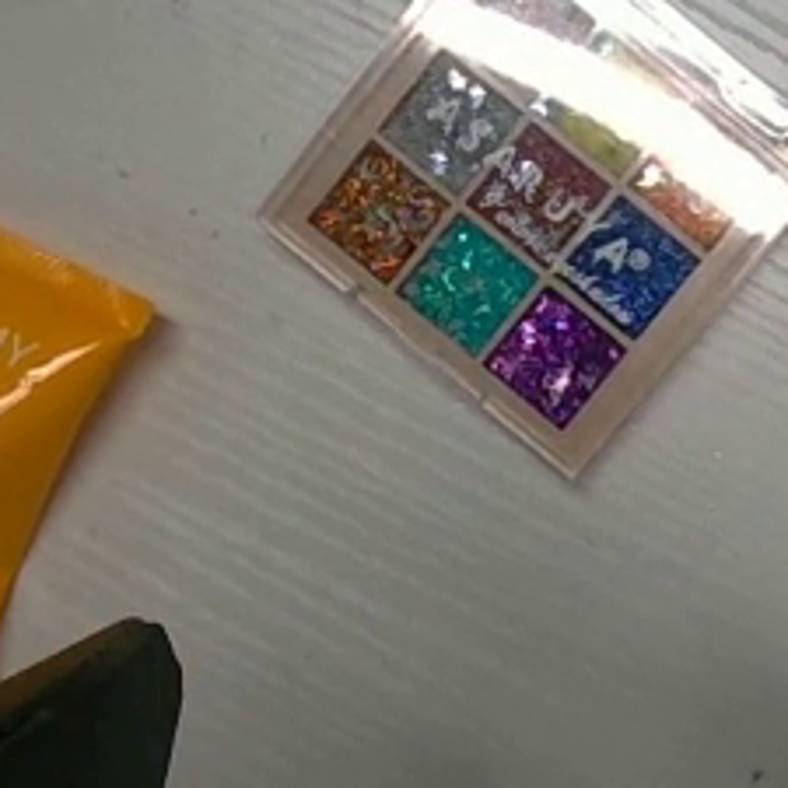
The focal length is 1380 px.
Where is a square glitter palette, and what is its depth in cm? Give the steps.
Pixel: (548, 180)
Edge pixels: (411, 345), (682, 14)
Size in the image = √((682 − 411)² + (345 − 14)²) = 428 px
True size ≈ 7.2 cm
Distance = focal length × true size ÷ size in the image = 1380 × 7.2 ÷ 428 = 23.2 cm
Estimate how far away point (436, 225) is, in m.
0.23
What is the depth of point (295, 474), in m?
0.24
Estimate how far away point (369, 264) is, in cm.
23.5
